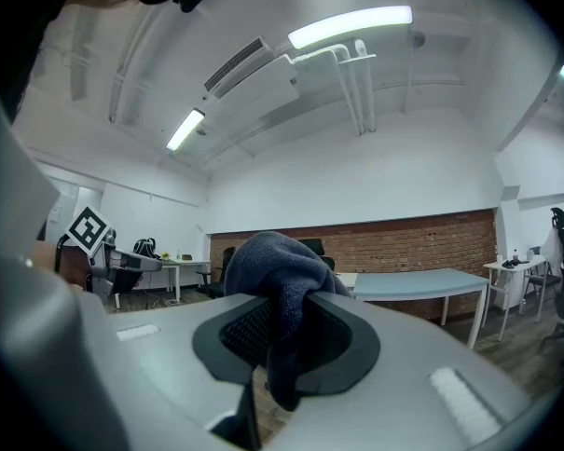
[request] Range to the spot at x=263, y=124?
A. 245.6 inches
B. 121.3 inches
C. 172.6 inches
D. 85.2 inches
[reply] D
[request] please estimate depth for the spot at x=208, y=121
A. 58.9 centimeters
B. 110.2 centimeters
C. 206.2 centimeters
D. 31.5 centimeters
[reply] C
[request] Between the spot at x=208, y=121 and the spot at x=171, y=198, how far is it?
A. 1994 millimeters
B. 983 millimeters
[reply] A
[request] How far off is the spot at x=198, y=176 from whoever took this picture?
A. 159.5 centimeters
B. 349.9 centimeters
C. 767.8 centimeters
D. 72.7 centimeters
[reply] B
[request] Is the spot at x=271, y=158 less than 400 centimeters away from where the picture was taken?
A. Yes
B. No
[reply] A
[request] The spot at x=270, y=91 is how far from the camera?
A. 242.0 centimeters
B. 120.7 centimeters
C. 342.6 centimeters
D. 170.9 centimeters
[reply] B
